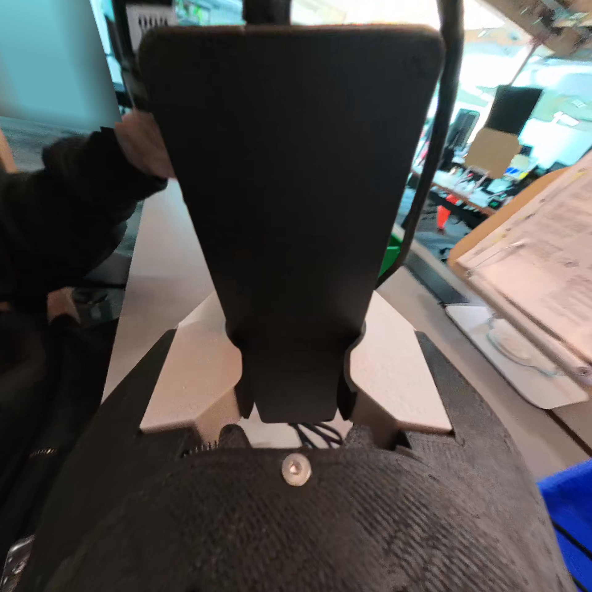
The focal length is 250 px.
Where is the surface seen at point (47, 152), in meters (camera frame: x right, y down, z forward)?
(-0.252, -0.145, 0.252)

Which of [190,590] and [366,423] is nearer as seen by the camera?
[190,590]

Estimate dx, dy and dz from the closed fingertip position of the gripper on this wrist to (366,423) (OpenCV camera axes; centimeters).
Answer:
(2.0, 5.0, -8.3)

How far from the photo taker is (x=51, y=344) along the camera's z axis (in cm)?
30.2

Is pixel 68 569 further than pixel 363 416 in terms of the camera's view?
No

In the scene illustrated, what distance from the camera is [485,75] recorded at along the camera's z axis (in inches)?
190.38

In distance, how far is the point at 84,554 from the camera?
0.039 m

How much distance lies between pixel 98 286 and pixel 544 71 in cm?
792.4

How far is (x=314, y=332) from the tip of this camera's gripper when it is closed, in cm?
7.3

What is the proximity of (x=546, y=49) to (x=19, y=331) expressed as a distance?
26.774 feet

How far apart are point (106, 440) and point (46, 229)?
0.341 m

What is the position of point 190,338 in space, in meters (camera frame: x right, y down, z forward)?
(-0.037, 0.015, 0.086)

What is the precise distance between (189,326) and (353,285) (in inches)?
2.39

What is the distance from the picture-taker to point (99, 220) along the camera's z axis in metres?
0.293

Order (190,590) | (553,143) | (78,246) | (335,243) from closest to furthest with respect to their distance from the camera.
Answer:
(190,590)
(335,243)
(78,246)
(553,143)

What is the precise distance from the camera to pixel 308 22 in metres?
4.904

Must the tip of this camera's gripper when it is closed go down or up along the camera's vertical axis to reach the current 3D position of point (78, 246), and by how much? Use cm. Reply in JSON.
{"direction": "up", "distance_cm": 4.5}

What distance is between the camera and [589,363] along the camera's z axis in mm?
313

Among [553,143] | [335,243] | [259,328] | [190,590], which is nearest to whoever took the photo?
[190,590]

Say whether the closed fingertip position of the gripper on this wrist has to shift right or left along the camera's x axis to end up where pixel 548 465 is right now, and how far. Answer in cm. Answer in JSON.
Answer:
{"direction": "right", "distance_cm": 32.2}

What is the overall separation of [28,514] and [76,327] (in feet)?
0.716

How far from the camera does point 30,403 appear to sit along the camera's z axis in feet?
0.771

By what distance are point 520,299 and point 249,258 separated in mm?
473

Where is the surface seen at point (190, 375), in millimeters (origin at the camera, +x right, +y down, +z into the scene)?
(-31, 23, 73)

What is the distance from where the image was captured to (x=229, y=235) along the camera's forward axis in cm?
6.1

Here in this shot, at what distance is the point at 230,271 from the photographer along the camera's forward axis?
6.8 centimetres

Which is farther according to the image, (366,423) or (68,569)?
(366,423)
